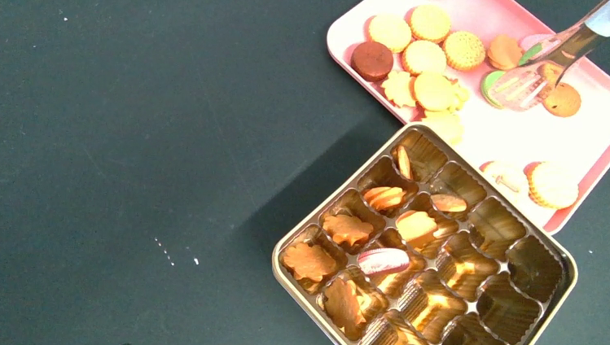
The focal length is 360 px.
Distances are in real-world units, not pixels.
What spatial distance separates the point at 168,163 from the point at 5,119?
16.6cm

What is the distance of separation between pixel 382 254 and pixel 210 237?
5.91 inches

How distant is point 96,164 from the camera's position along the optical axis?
325 millimetres

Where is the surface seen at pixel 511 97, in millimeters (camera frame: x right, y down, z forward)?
(211, -77, 367)

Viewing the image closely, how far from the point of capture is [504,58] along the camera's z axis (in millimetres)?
393

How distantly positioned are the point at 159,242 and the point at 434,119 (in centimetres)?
28.7

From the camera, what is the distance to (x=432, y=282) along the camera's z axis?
279 mm

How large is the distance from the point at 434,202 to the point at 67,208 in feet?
1.072

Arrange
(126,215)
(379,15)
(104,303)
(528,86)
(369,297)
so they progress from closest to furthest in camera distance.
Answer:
(369,297) < (104,303) < (126,215) < (528,86) < (379,15)

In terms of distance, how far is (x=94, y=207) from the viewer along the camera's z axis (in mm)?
313

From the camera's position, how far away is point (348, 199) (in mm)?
296

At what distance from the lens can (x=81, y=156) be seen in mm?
326

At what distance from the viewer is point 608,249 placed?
0.354m

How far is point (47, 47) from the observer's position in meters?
0.356

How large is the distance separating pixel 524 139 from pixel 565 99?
0.072m

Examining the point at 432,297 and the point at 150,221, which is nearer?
the point at 432,297

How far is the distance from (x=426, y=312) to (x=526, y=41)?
32.7cm

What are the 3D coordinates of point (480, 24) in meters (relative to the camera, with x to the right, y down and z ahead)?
(0.205, -0.174, 0.418)

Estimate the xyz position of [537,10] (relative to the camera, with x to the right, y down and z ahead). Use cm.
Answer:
(28.2, -19.8, 43.7)

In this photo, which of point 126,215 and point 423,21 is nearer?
point 126,215

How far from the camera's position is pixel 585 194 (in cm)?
35.7

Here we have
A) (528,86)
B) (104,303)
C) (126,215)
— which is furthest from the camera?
(528,86)

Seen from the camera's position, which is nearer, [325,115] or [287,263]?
[287,263]
